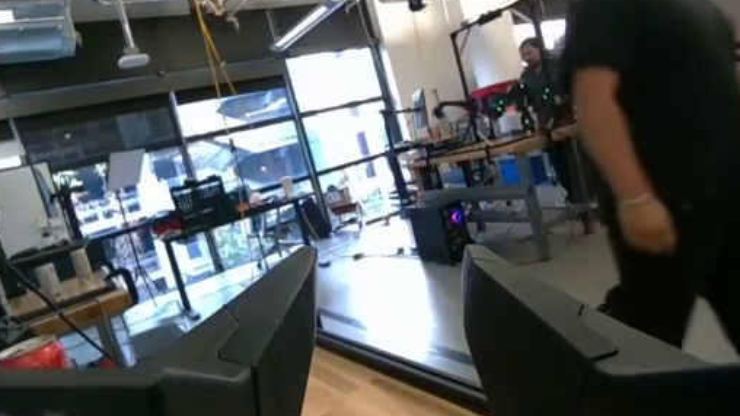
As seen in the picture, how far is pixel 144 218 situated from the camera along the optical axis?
13.893ft

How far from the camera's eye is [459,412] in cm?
48.6

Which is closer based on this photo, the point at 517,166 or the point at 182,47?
the point at 517,166

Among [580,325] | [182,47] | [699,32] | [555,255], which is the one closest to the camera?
[580,325]

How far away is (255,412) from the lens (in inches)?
2.42

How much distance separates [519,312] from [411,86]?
5251 millimetres

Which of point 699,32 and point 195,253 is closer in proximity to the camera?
point 699,32

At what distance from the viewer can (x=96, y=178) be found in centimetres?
414.5

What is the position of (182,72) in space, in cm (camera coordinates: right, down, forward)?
(-185.4, -134.7, 457.7)

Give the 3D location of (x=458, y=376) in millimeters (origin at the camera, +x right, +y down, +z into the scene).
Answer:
(95, 182, 523)

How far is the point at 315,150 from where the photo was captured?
510.3 cm

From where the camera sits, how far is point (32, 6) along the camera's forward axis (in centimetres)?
317.4

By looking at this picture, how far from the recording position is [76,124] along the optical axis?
419.6 centimetres

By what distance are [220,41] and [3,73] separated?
192.1 centimetres

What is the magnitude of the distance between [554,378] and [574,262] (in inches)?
123.28

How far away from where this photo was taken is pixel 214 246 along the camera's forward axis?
14.547 ft

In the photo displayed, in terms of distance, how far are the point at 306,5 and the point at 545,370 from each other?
5396 mm

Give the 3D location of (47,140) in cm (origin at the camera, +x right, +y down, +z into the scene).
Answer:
(-289.6, -60.6, 410.4)

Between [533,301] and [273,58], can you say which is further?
[273,58]

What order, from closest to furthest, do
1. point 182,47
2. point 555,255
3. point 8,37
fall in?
point 555,255
point 8,37
point 182,47

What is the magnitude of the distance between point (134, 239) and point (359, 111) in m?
2.610

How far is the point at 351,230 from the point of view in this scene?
17.028ft

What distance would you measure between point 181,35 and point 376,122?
86.21 inches
